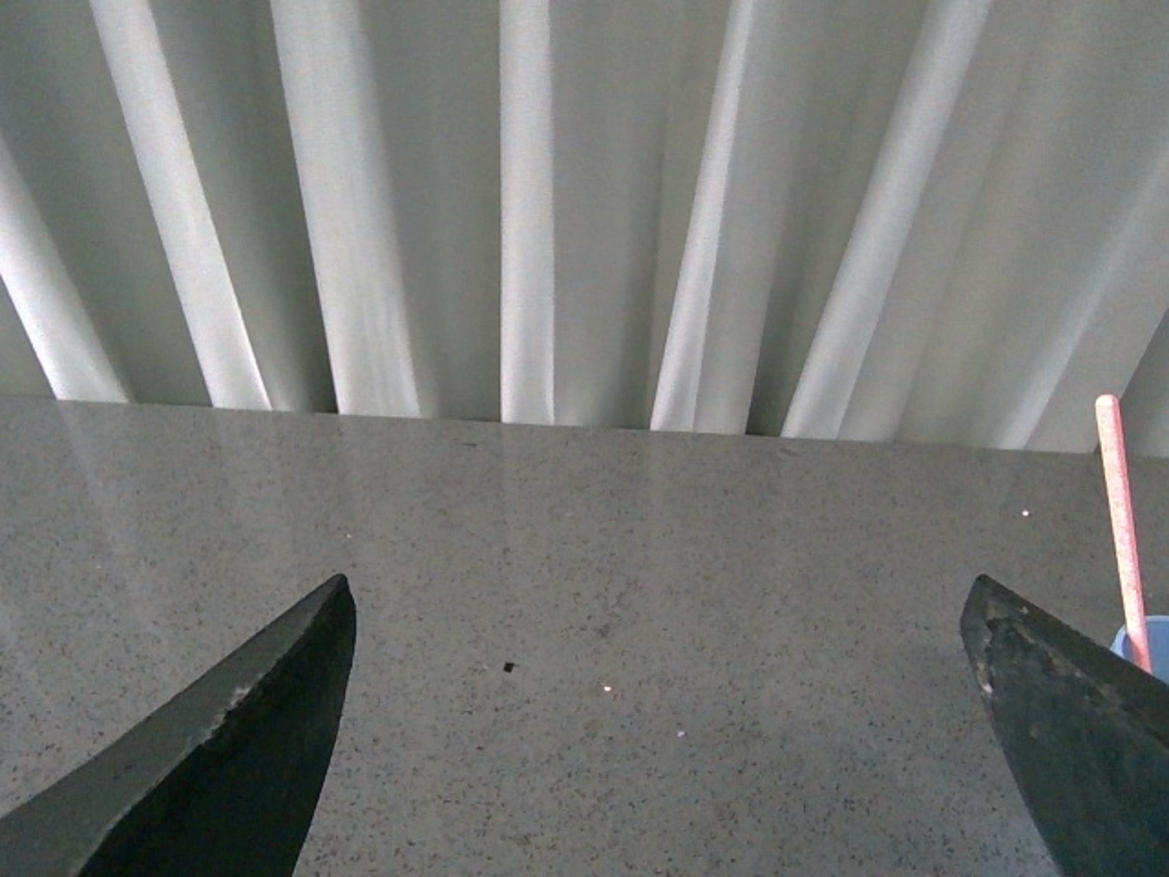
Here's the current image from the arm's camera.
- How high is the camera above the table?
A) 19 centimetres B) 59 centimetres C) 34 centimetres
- C
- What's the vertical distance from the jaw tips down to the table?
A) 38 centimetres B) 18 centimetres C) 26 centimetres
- C
